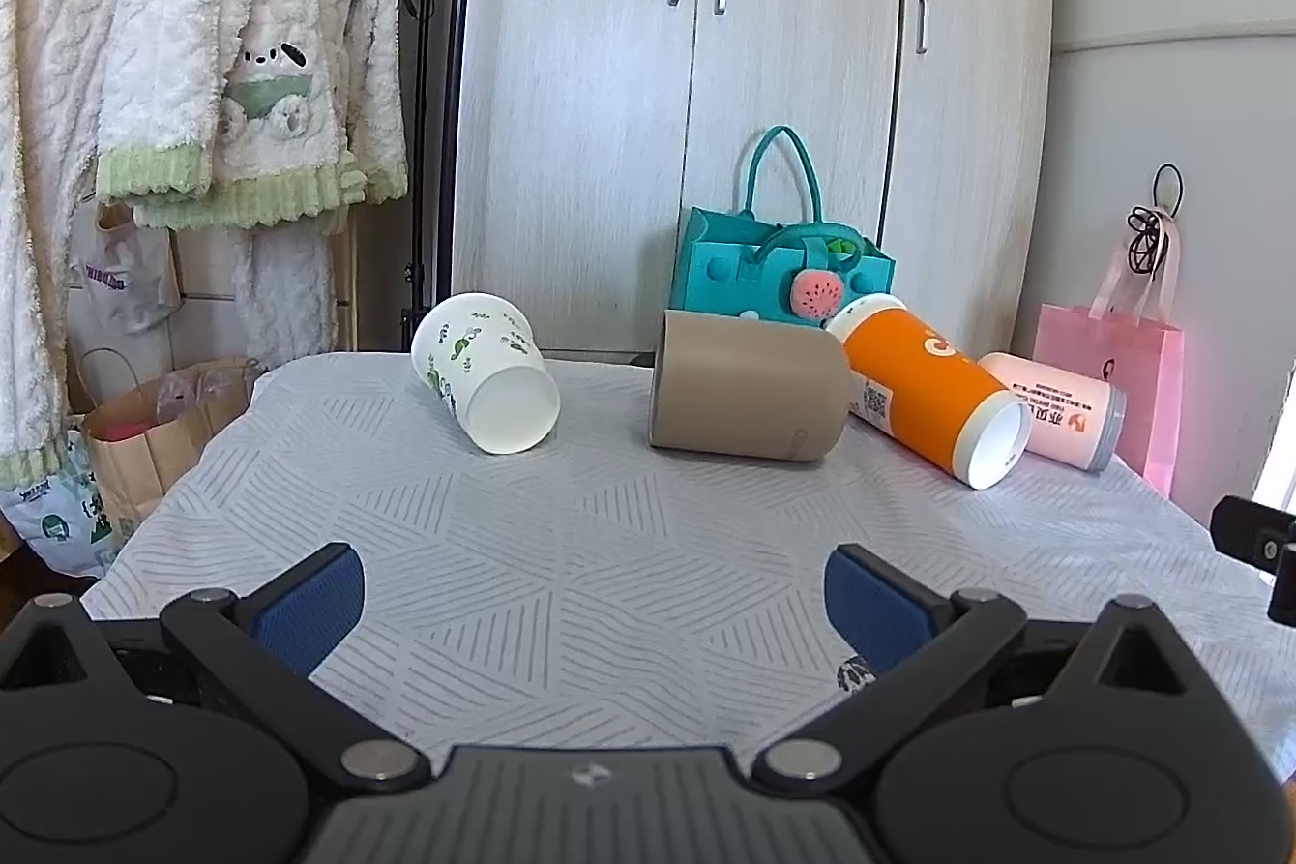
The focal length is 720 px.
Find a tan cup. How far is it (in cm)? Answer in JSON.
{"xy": [741, 389], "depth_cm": 36.9}
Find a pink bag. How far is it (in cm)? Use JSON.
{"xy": [1134, 349], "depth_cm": 81.5}
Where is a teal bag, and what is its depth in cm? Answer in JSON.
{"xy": [735, 266], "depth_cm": 91.6}
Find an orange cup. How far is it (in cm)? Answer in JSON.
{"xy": [928, 398], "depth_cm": 39.1}
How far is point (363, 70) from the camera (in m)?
0.90
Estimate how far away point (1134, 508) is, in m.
0.36
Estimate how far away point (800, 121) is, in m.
1.05
